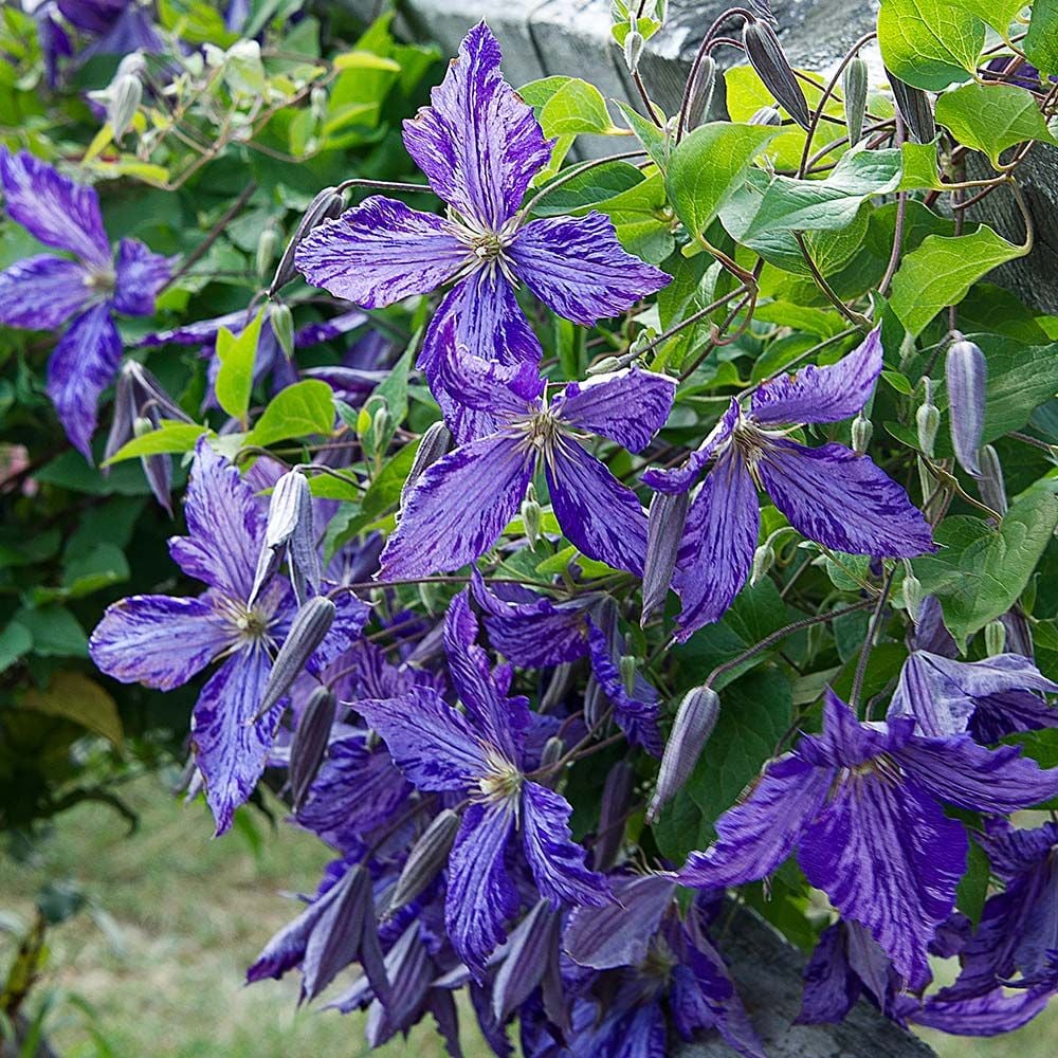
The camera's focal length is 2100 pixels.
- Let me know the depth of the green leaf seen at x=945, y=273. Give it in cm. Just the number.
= 62.7
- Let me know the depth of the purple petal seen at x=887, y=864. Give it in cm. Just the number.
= 60.4
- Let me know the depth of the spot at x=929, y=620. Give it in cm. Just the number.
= 61.9
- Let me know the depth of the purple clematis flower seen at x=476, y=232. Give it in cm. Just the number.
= 64.4
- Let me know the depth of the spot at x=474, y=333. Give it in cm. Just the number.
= 64.2
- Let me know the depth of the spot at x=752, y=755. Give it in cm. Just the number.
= 68.1
